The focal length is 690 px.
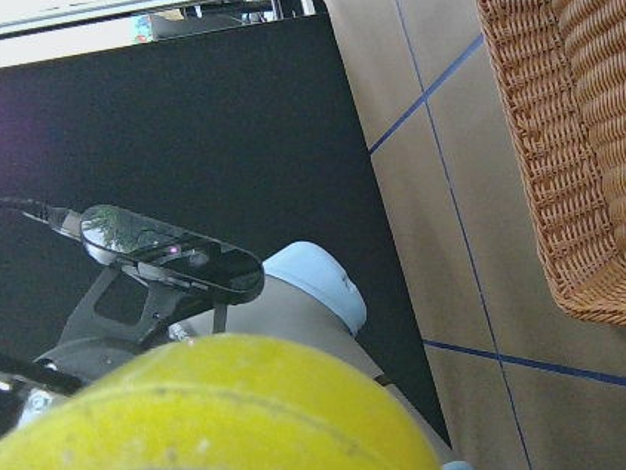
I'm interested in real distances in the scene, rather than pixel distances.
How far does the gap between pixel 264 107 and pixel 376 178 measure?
0.268m

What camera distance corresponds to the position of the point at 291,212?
139.5cm

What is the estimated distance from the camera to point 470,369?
113.0 cm

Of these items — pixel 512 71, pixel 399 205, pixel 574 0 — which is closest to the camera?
pixel 574 0

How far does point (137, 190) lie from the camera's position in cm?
135.9

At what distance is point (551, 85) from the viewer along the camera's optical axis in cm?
60.3

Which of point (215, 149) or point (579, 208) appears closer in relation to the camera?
point (579, 208)

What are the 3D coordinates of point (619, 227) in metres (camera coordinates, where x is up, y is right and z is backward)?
(0.007, 0.270, -0.584)

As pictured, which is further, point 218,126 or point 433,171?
point 218,126

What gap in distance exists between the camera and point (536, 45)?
606mm

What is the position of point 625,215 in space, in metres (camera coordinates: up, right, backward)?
(0.017, 0.268, -0.570)

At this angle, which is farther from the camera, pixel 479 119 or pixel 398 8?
pixel 398 8

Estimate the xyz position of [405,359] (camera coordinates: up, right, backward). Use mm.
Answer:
(-255, 190, -1395)

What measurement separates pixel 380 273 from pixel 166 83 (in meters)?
0.569

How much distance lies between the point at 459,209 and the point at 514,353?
0.221 metres

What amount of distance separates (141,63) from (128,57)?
0.027 meters

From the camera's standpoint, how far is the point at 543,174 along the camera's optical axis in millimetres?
606

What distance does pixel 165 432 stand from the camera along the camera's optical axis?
0.095 m

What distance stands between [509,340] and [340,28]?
74.1 cm

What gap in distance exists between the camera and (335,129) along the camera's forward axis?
1.418 m

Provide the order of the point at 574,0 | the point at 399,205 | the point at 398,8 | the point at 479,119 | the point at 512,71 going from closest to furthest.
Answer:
the point at 574,0 → the point at 512,71 → the point at 479,119 → the point at 398,8 → the point at 399,205

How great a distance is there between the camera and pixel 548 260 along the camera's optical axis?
0.610 m

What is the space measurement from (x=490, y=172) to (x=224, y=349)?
2.546 ft
